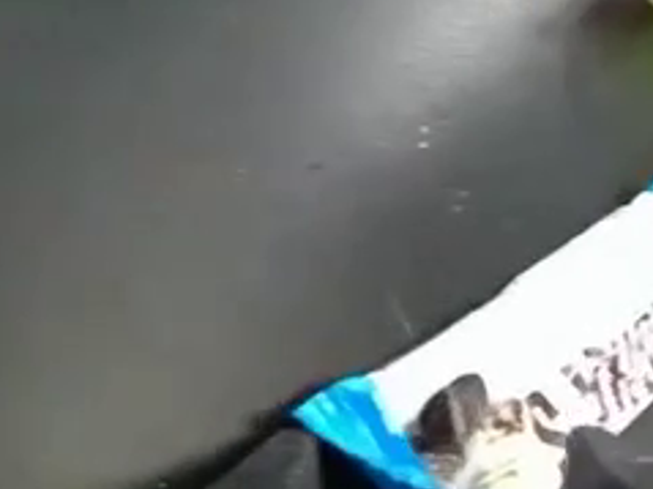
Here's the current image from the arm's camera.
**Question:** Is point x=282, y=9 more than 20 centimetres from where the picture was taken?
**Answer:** No.

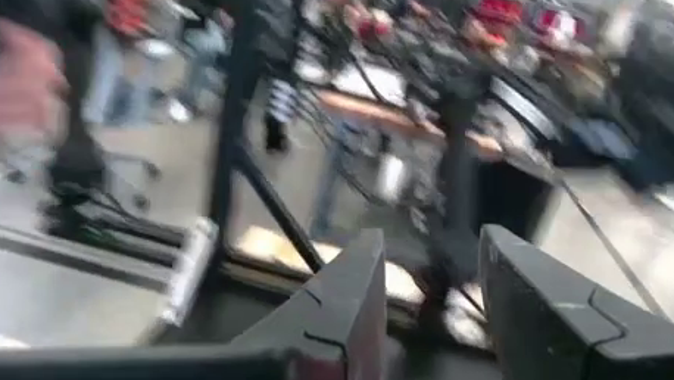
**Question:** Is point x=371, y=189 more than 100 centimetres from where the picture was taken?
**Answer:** Yes.

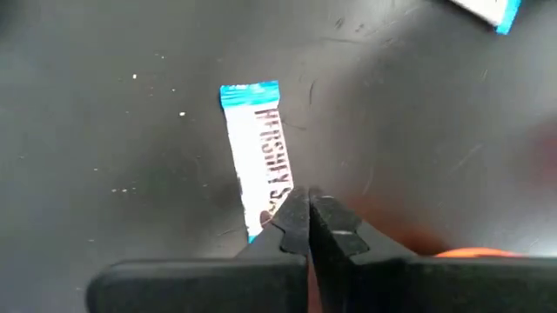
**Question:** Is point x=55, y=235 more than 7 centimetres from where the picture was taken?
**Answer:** Yes.

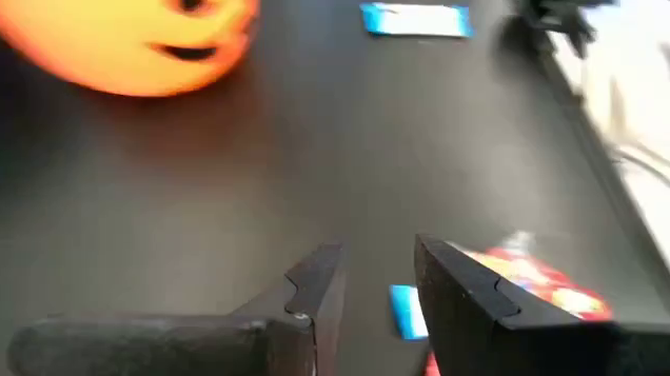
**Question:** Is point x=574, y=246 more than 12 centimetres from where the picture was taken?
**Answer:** Yes.

